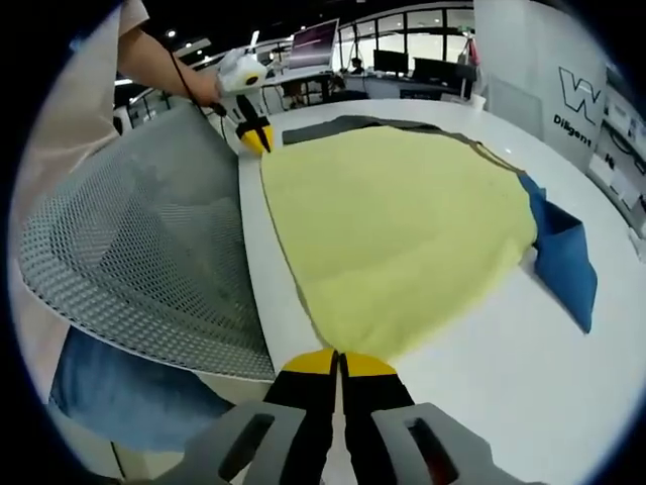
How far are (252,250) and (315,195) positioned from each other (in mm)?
94

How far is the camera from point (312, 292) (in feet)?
0.512

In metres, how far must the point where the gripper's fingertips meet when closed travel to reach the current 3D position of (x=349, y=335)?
0.005

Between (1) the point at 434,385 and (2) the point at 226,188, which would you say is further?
(2) the point at 226,188

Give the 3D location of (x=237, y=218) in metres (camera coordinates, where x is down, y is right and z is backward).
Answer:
(-0.040, -0.115, -0.231)

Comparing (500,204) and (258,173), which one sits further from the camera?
(258,173)

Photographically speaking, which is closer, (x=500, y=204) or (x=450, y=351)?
(x=450, y=351)

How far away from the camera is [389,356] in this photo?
121 mm

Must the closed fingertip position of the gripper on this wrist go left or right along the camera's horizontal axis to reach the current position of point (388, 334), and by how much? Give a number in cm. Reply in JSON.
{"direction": "right", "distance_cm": 2.3}

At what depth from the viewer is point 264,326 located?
0.142 meters

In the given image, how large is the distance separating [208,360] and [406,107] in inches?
30.26

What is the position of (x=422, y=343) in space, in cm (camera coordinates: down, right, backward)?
(5.9, 5.7, -12.4)

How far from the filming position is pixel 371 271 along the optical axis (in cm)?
16.5

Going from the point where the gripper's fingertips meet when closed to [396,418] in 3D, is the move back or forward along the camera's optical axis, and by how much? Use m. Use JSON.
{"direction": "back", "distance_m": 0.080}

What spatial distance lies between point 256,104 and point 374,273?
0.355 m

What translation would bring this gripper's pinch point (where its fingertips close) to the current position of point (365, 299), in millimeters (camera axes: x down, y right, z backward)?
(-22, 10, -21)

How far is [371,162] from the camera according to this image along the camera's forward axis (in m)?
0.282

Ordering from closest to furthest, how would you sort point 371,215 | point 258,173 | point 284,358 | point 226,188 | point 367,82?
point 284,358 < point 371,215 < point 226,188 < point 258,173 < point 367,82

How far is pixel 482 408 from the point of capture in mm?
85

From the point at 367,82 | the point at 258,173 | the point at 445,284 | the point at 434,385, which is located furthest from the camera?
the point at 367,82

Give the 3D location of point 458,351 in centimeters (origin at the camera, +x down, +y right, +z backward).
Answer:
(6.6, 8.3, -11.6)

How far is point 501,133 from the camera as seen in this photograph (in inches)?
17.77

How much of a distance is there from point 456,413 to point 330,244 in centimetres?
16.6

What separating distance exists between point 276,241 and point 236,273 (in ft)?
0.155

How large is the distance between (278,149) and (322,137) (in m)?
0.086

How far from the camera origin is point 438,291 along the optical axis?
0.147 meters

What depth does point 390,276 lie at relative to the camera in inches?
6.31
